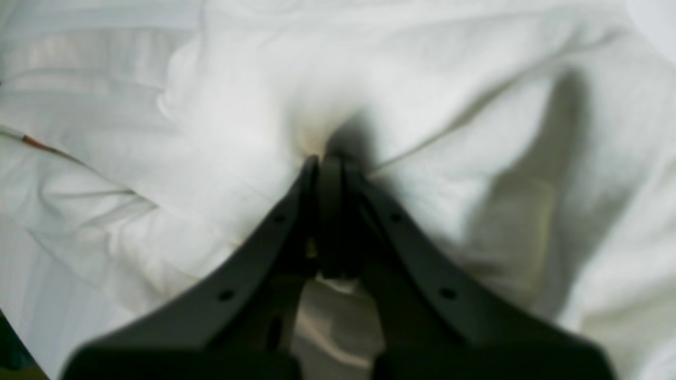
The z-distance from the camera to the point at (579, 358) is 4 cm.
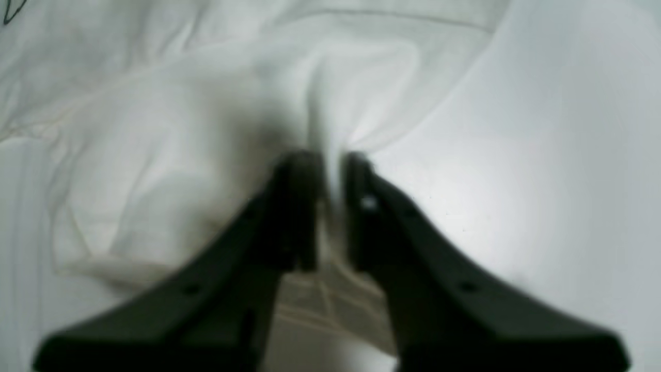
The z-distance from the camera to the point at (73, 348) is 4 cm.
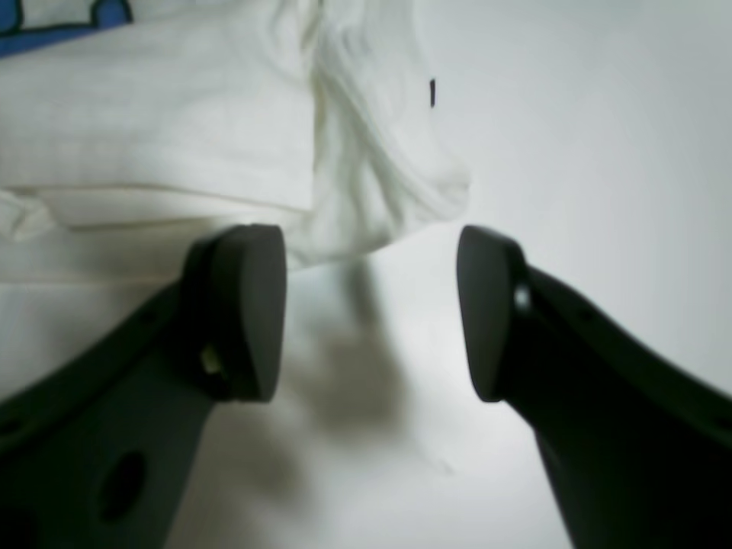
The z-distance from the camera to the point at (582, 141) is 20 cm.
